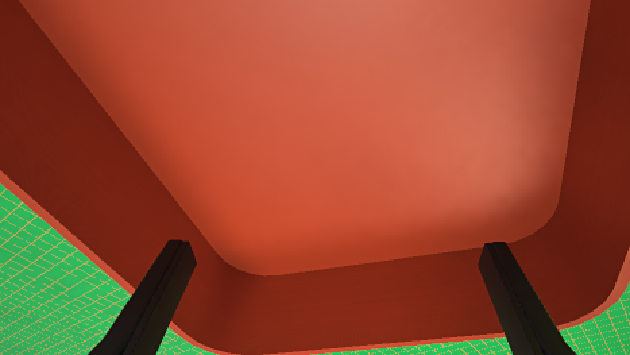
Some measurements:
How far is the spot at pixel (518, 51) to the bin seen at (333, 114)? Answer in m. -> 0.09
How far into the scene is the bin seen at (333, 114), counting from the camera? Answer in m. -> 0.18
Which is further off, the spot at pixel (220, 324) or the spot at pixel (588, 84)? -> spot at pixel (220, 324)
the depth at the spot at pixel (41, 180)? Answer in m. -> 0.16
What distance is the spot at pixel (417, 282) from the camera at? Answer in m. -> 0.23
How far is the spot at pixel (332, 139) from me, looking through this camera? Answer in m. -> 0.19
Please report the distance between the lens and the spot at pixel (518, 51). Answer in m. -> 0.15
